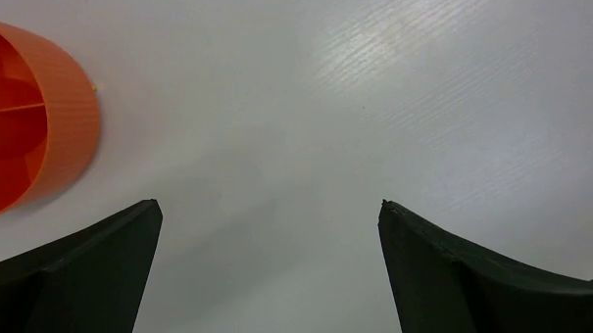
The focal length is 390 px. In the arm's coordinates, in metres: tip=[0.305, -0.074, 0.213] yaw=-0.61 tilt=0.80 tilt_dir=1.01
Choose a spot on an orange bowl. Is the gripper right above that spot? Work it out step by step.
Orange bowl: at (31, 106)
Spot straight below the gripper: (287, 164)
Error right in the image ≈ -0.176 m
Error up in the image ≈ 0.051 m
Image right, in the arm's axes = (cos(yaw), sin(yaw)) = (cos(-0.61), sin(-0.61)) = (0.820, -0.573)
Image up, in the arm's axes = (-sin(yaw), cos(yaw)) = (0.573, 0.820)
Move = error right · image right + error up · image up = -0.176 · (0.820, -0.573) + 0.051 · (0.573, 0.820) = (-0.115, 0.143) m
New position = tip + move = (0.305, -0.074) + (-0.115, 0.143) = (0.190, 0.069) m
Length of the move = √((-0.115)² + 0.143²) = 0.184 m
Lined up (within 0.02 m)? 0.184 ≥ 0.02, so no
